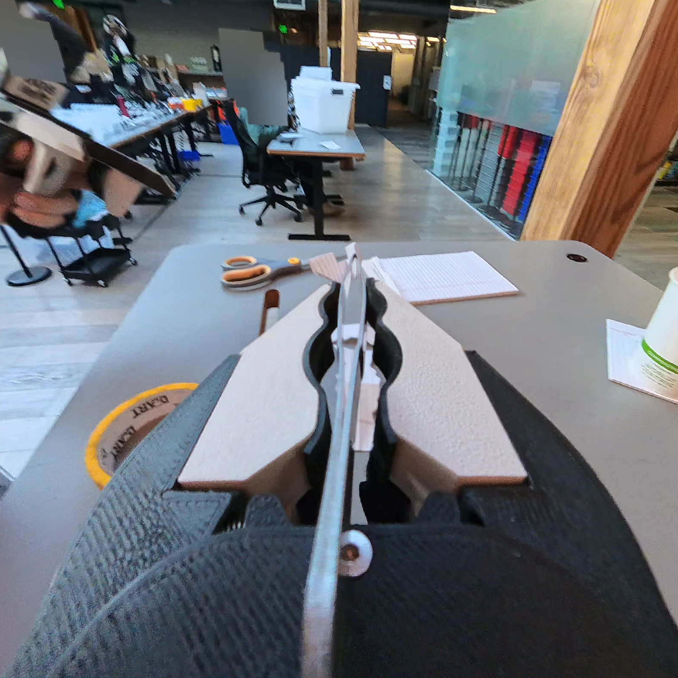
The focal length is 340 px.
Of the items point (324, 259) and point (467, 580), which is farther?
point (324, 259)

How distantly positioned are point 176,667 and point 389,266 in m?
0.525

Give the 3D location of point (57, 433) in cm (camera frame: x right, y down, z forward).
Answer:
(-22.7, 7.3, 30.4)

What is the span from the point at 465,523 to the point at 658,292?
0.644m

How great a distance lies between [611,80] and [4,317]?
291.0 cm

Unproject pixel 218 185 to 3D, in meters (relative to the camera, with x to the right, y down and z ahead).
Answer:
(-1.489, -1.979, 4.265)

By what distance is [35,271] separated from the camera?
246.8 cm

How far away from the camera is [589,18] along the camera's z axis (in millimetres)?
2098

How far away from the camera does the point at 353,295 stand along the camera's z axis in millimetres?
125

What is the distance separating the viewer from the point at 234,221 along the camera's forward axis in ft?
11.032

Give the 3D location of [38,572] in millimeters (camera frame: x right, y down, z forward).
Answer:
(-177, 135, 230)

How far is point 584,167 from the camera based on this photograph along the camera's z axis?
2.341 feet

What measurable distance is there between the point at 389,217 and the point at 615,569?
384.8cm

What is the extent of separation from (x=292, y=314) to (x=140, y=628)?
0.079 meters

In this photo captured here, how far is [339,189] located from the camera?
4.349 m

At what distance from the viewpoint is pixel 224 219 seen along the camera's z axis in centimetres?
338.5

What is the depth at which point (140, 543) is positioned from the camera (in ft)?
0.197

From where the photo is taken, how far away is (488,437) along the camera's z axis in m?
0.072

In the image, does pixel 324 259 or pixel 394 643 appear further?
pixel 324 259

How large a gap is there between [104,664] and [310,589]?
2.5cm
